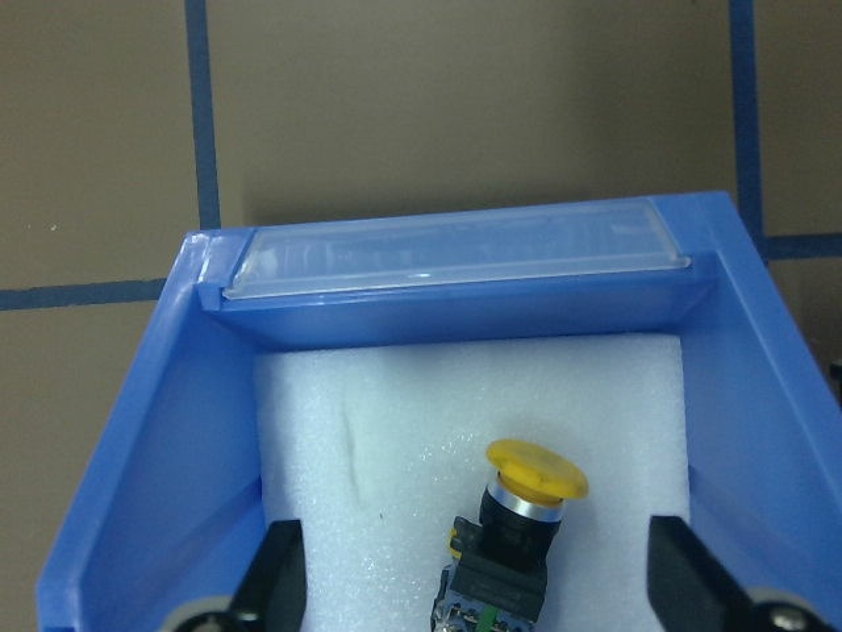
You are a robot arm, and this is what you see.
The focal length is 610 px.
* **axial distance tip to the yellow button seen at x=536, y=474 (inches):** 1.9
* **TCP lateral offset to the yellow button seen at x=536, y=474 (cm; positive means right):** 2.5
